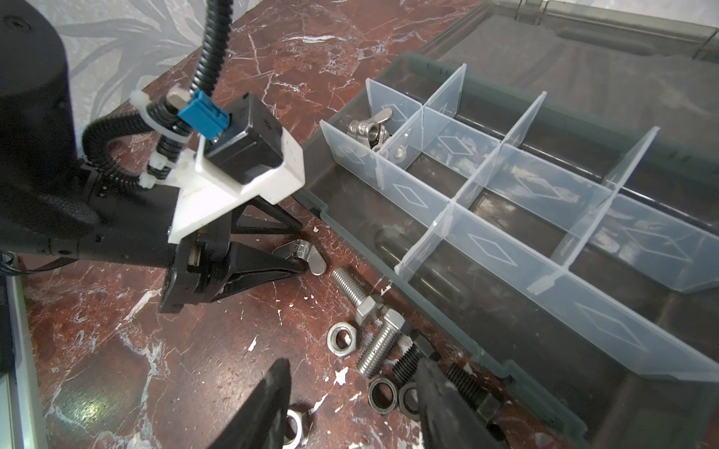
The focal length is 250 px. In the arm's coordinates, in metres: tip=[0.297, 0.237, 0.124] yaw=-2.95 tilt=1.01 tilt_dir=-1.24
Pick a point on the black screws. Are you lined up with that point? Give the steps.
Black screws: pixel (462, 378)
Spot straight below the gripper: (378, 376)
Offset right in the picture ≈ 0.057 m
Offset up in the picture ≈ -0.002 m
Picture right, in the arm's axes = (cos(yaw), sin(yaw)) = (cos(-2.95), sin(-2.95)) = (-0.982, -0.190)
Picture up, in the arm's axes = (-sin(yaw), cos(yaw)) = (0.190, -0.982)
Move = offset right × picture right + offset up × picture up = 0.057 × (-0.982, -0.190) + (-0.002) × (0.190, -0.982) = (-0.056, -0.009) m
Goal = tip + move = (0.297, 0.237) + (-0.056, -0.009) = (0.241, 0.228) m
Length of the move = √((-0.056)² + (-0.009)²) = 0.057 m
Lined up (within 0.02 m)? 0.057 ≥ 0.02, so no
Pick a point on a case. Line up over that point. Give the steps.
Case: pixel (525, 342)
Spot straight below the gripper: (378, 376)
Offset right in the picture ≈ 0.107 m
Offset up in the picture ≈ 0.019 m
Picture right, in the arm's axes = (cos(yaw), sin(yaw)) = (cos(-2.95), sin(-2.95)) = (-0.982, -0.190)
Picture up, in the arm's axes = (-sin(yaw), cos(yaw)) = (0.190, -0.982)
Move = offset right × picture right + offset up × picture up = 0.107 × (-0.982, -0.190) + 0.019 × (0.190, -0.982) = (-0.101, -0.039) m
Goal = tip + move = (0.297, 0.237) + (-0.101, -0.039) = (0.196, 0.198) m
Length of the move = √((-0.101)² + (-0.039)²) = 0.108 m
Lined up before the move (within 0.02 m)? 0.108 ≥ 0.02, so no
